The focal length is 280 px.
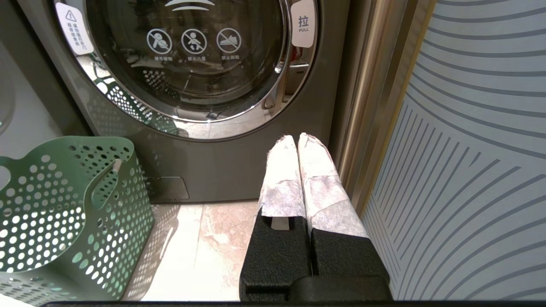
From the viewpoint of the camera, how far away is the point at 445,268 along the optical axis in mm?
295

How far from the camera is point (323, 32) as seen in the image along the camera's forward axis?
1.979 ft

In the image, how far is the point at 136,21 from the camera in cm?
55.9

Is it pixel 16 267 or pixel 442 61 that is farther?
pixel 16 267

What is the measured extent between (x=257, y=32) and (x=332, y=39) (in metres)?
0.172

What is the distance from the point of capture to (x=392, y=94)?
335 millimetres

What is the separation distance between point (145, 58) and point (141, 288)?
60.1 cm

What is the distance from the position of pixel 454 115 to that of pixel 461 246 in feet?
0.423

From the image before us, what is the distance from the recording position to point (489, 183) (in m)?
0.228

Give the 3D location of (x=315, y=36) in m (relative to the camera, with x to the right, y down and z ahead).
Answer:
(0.088, -0.255, 0.602)

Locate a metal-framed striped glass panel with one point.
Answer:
[469, 149]

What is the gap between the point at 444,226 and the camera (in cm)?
27.5

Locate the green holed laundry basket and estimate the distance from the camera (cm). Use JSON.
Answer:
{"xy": [64, 204], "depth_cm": 79.8}

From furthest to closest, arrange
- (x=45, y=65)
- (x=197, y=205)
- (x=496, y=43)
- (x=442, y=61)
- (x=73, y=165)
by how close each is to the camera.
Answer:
1. (x=197, y=205)
2. (x=73, y=165)
3. (x=45, y=65)
4. (x=442, y=61)
5. (x=496, y=43)

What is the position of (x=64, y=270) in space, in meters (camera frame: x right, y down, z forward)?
(-0.396, 0.220, 0.516)

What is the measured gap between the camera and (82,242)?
1.782ft

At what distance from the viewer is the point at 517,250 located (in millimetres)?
242

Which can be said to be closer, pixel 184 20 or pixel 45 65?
pixel 184 20

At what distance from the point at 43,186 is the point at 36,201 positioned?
1.58 inches
